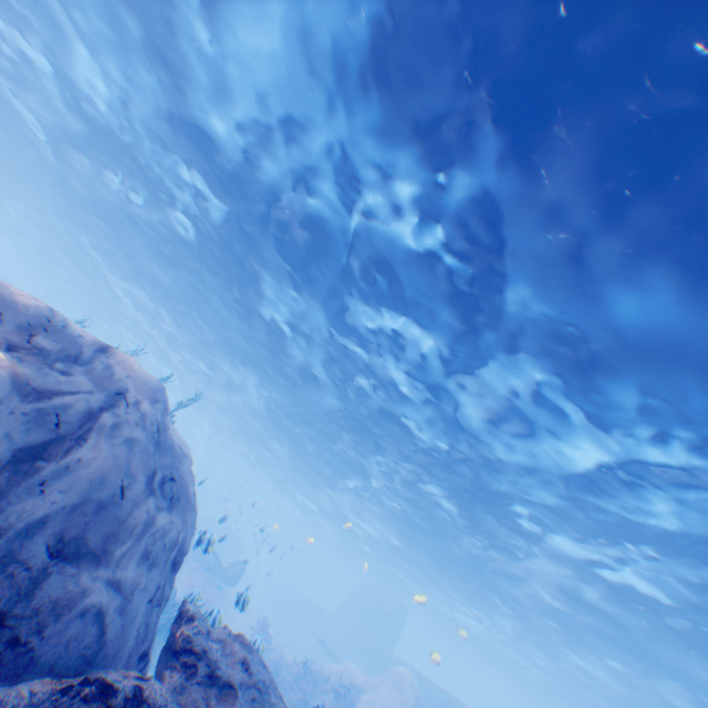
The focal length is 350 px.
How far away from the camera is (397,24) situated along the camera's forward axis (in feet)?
22.4

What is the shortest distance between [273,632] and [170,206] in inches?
1167

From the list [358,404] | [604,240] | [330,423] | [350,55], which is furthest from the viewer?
[330,423]

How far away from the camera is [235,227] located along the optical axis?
1420 cm

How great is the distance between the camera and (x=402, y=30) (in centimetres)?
686

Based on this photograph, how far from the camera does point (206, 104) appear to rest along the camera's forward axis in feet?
35.7

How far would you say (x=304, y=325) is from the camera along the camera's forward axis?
16.0 metres

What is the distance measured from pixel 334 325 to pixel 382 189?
21.0 ft

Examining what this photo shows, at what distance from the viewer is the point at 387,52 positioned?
23.7ft

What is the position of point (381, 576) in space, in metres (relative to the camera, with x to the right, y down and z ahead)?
(3.48, 28.65, 45.50)

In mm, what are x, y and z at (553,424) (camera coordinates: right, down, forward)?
(6355, 2236, 11266)

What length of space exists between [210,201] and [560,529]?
775 inches

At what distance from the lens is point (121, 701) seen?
10.3 feet

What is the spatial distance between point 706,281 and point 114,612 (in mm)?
10718

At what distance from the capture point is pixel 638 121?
5824 millimetres

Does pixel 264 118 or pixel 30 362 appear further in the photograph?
pixel 264 118

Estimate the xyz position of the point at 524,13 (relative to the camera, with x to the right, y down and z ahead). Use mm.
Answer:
(2787, -5548, 5773)

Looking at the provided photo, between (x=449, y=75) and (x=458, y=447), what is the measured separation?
12.9 metres

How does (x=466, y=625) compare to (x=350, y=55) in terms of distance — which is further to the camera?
(x=466, y=625)

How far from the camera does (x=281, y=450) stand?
32.9 meters

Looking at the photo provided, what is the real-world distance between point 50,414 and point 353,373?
1269 centimetres

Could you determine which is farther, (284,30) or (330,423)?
(330,423)

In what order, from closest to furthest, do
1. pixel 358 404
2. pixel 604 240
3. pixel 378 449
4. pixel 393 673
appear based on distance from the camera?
1. pixel 604 240
2. pixel 358 404
3. pixel 378 449
4. pixel 393 673
